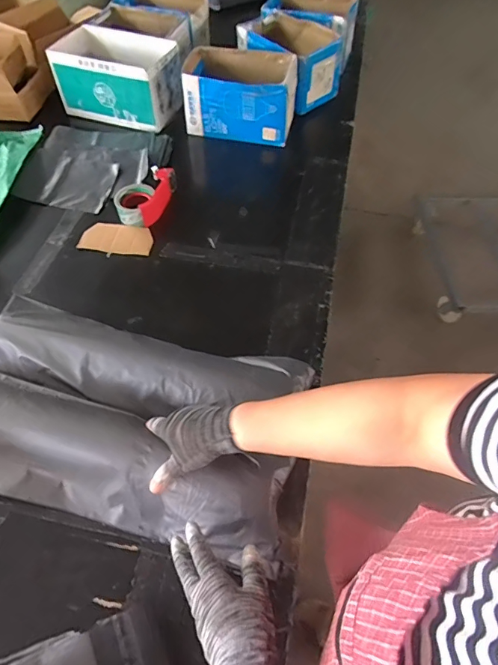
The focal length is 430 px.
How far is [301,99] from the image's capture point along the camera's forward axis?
4.210 feet

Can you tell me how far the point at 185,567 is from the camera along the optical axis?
1.576ft

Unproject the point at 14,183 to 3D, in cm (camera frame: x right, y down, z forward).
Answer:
(-56.5, -35.8, 102.6)

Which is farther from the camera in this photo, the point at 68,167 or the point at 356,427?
the point at 68,167

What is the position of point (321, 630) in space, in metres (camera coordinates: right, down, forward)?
(0.217, 0.892, 1.277)

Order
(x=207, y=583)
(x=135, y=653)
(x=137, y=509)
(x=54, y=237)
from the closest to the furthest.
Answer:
(x=207, y=583), (x=135, y=653), (x=137, y=509), (x=54, y=237)

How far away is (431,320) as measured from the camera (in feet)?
6.531

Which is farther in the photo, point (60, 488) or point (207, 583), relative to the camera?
point (60, 488)

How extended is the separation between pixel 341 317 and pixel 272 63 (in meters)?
1.145

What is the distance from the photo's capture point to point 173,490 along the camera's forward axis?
57.2 cm

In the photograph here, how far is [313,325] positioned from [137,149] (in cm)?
69.9

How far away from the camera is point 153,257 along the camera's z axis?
0.931 meters

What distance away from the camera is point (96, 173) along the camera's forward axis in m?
1.070

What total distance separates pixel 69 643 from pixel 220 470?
266 mm

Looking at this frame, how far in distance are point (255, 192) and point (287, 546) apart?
96.0cm

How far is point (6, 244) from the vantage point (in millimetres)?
945

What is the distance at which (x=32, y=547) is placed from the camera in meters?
0.590

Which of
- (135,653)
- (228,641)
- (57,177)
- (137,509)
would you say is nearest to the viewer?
(228,641)

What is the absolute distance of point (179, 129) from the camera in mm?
1228

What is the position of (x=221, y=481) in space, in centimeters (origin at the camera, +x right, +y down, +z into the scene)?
(-3.6, 19.6, 55.8)

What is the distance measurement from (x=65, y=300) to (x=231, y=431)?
54.2 cm

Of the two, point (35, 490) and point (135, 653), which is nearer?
point (135, 653)

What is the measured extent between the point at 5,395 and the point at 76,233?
46.4 cm
